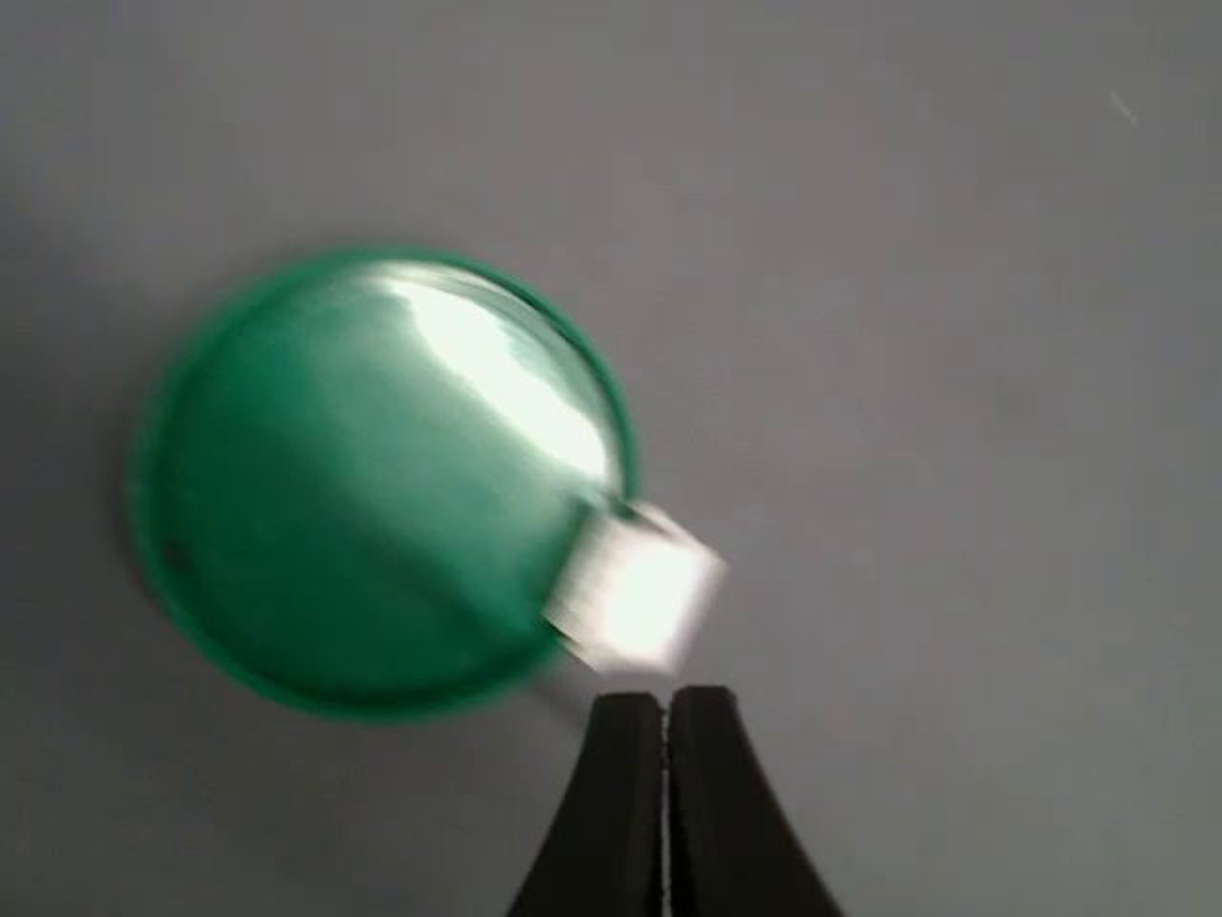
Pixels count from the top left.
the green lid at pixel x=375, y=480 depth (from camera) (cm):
21.1
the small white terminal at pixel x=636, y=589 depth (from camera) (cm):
21.5
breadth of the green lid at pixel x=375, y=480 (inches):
3.1
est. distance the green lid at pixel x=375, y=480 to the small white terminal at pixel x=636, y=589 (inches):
2.1
